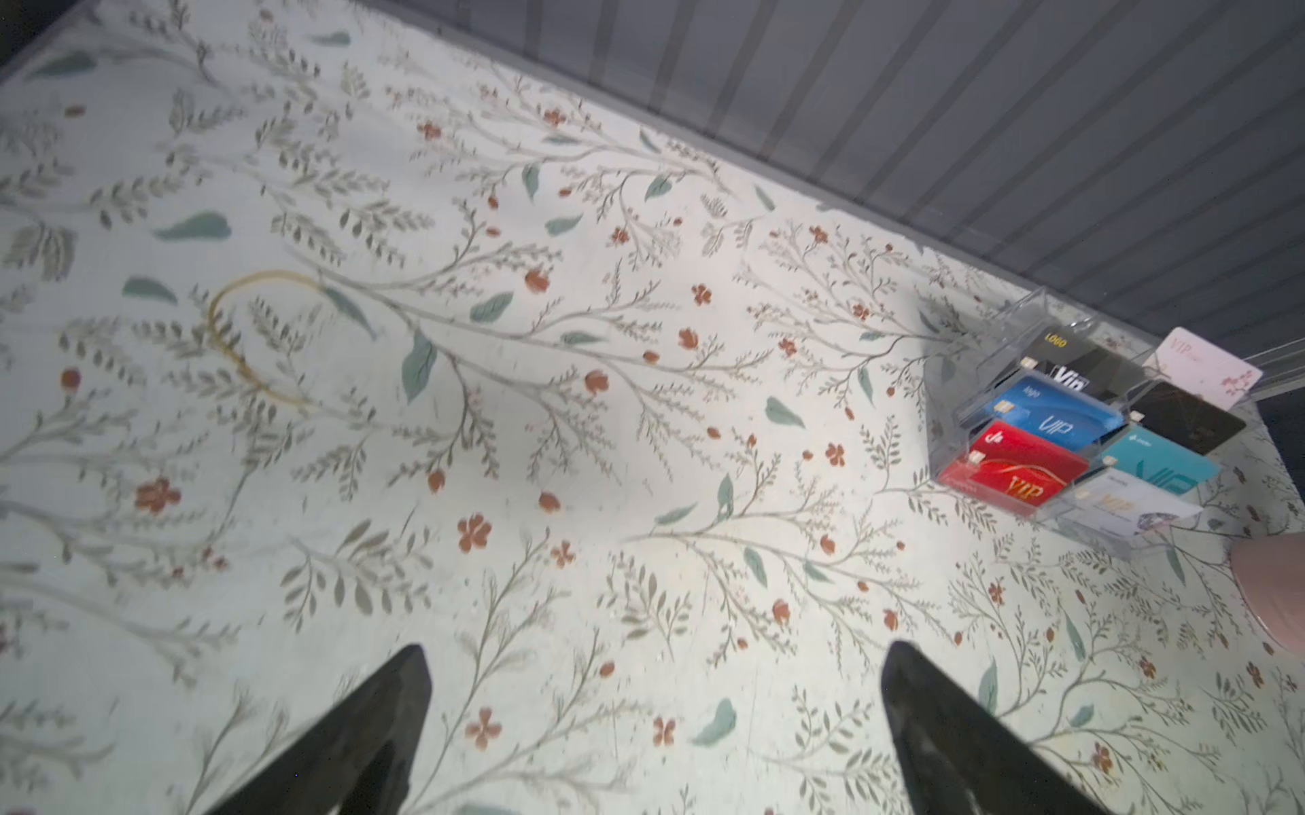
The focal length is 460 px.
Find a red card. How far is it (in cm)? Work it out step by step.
Position in the image: (1026, 468)
Opposite edges: (1000, 504), (1029, 433)
Span in pixels = sqrt((1029 - 1000)**2 + (504 - 433)**2) = 77 px
True span ~ 5.5 cm
Distance from the camera = focal length * true span / span in pixels = 460 * 5.5 / 77 = 32.9 cm
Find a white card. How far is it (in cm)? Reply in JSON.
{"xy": [1189, 349], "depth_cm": 31.7}
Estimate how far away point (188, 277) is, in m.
0.229
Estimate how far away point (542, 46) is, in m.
0.391
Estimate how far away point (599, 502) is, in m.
0.253
